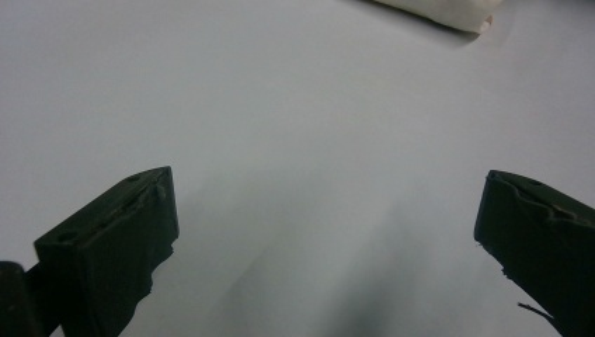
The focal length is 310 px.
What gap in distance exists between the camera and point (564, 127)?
18.5 centimetres

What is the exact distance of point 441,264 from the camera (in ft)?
0.431

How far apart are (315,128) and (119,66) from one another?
133 millimetres

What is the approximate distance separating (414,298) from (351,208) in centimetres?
4.6

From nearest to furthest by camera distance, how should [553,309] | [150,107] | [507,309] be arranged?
[553,309], [507,309], [150,107]

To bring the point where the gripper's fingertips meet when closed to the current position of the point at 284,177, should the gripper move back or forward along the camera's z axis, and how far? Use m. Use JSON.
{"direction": "forward", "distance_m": 0.039}

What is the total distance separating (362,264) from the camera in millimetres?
129

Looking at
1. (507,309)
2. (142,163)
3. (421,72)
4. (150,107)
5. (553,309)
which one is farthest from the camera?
(421,72)

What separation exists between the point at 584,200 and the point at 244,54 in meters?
0.213

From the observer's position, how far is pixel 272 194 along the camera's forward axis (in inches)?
5.77

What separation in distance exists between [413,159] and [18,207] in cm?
19.0

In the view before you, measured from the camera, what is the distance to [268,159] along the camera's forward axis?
0.519ft

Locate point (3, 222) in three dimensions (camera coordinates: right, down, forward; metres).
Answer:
(-0.126, 0.023, 0.130)

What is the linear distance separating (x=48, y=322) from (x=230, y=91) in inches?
5.93

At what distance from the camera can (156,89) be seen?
0.184 metres

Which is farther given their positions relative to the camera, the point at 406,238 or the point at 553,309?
the point at 406,238

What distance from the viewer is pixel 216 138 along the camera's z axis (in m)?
0.164

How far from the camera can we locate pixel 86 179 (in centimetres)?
14.5

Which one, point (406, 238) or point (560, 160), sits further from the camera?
point (560, 160)

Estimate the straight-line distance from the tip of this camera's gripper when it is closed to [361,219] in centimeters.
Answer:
3.8

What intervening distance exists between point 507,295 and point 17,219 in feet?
0.692

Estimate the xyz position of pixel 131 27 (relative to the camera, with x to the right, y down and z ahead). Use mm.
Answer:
(-121, -103, 220)

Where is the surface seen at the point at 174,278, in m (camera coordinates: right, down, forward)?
(-0.049, 0.044, 0.121)

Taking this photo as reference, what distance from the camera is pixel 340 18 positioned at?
9.56 inches

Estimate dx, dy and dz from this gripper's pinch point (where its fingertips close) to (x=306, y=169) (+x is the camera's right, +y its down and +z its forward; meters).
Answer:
(-0.005, -0.007, 0.042)

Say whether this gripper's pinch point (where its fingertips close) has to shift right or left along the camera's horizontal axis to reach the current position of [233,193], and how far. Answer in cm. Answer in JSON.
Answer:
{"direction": "left", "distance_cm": 4.0}
